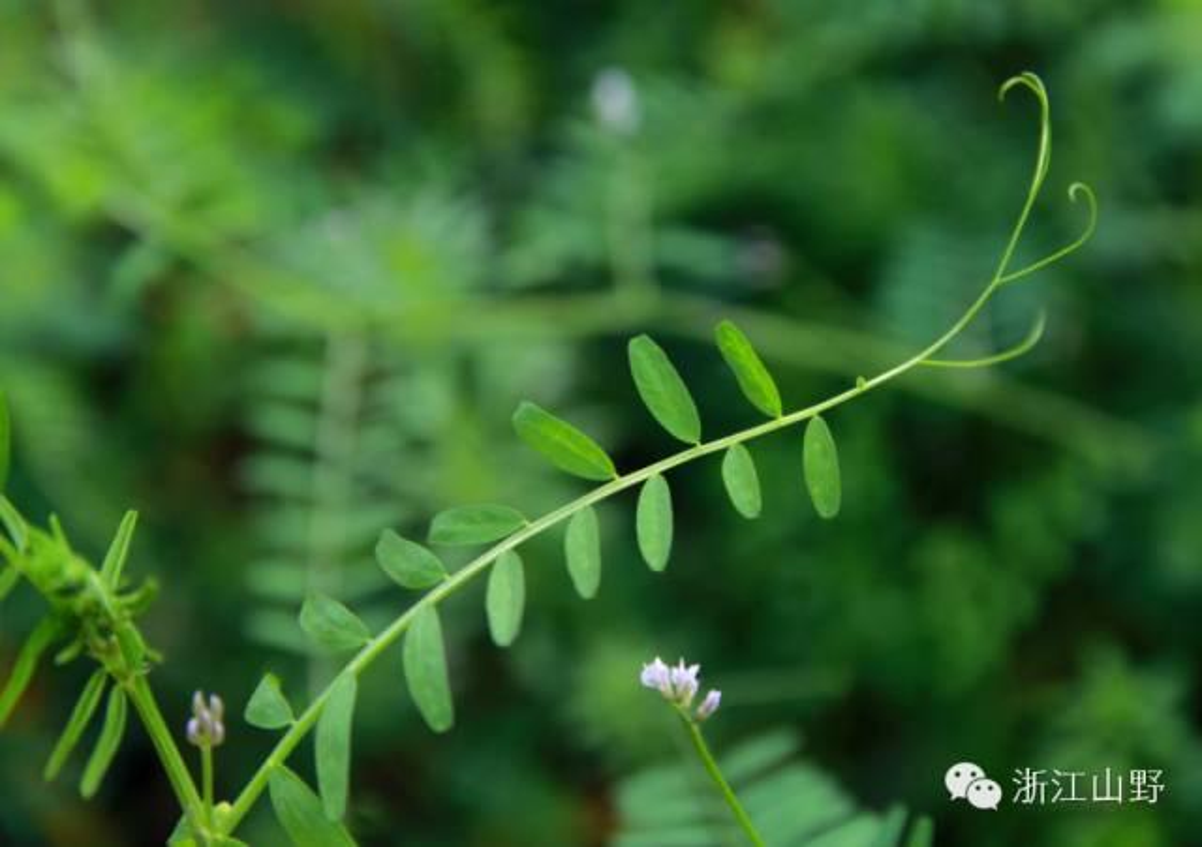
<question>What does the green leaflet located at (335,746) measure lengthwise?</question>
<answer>1.2 centimeters</answer>
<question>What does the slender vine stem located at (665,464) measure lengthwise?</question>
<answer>8.4 centimeters</answer>
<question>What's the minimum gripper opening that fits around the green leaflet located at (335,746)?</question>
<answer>0.3 centimeters</answer>
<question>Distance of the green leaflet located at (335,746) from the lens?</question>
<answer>18.9 centimeters</answer>
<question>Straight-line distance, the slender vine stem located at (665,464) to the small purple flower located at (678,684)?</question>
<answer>1.7 centimeters</answer>
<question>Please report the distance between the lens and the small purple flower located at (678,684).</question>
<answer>18.8 centimeters</answer>
